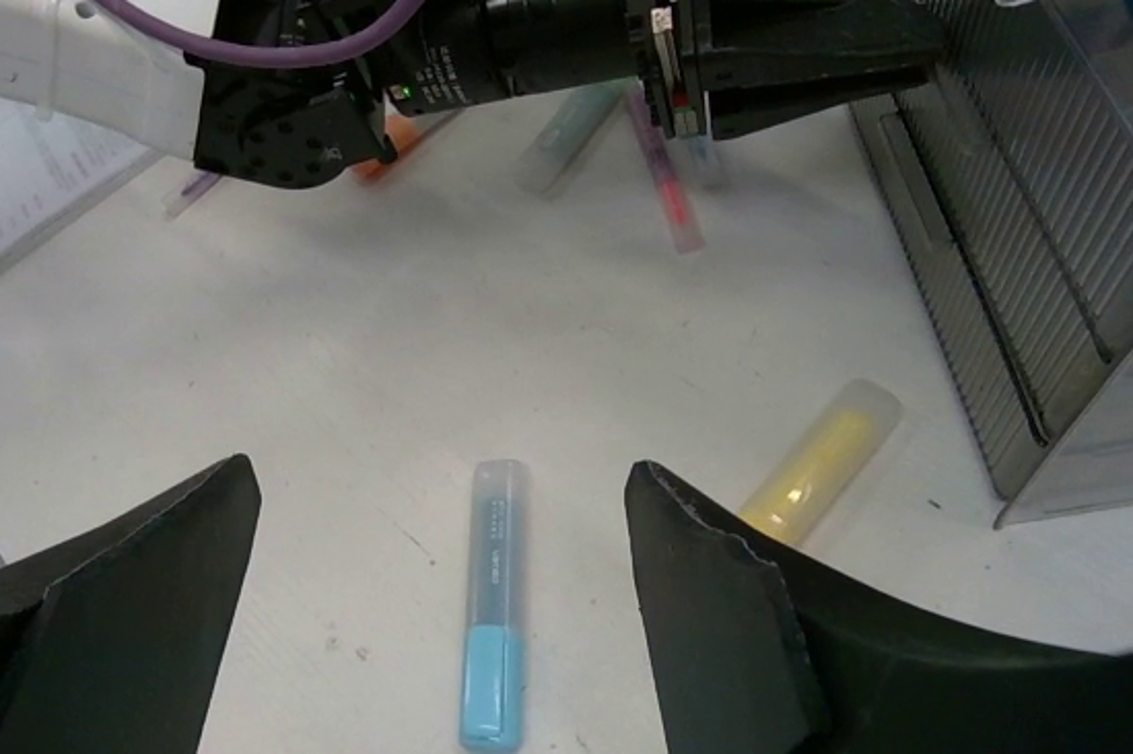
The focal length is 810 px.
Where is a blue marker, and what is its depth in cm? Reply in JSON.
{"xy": [495, 629], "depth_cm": 31.6}
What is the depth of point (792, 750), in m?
0.074
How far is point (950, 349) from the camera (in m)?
0.320
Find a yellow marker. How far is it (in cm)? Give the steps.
Pixel: (820, 458)
Edge pixels: (799, 442), (850, 483)
Size in pixels = sqrt((850 - 799)^2 + (483 - 442)^2) = 65 px
Real size: about 2.6 cm
Depth = focal length * real size / size in pixels = 810 * 2.6 / 65 = 32.4 cm
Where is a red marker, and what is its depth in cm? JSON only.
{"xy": [666, 200], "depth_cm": 40.9}
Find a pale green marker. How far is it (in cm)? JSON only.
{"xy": [561, 132], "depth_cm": 44.2}
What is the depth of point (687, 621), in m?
0.110
